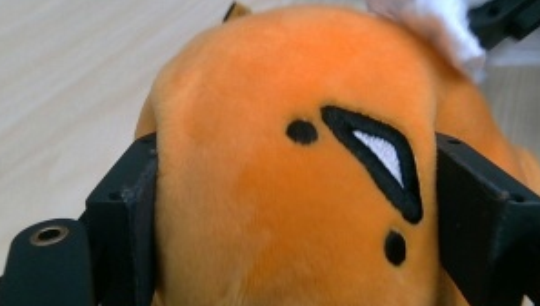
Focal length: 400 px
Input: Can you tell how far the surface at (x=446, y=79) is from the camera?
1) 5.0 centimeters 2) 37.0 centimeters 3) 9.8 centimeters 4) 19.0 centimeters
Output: 3) 9.8 centimeters
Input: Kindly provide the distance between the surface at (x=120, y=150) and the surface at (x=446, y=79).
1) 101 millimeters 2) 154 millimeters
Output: 2) 154 millimeters
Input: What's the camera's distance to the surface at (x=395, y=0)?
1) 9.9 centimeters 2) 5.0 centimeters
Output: 1) 9.9 centimeters
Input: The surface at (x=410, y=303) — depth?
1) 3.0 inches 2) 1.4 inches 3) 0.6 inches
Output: 1) 3.0 inches
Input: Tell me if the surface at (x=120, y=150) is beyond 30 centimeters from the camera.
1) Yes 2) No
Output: 2) No
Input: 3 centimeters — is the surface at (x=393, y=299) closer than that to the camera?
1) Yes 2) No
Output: 2) No
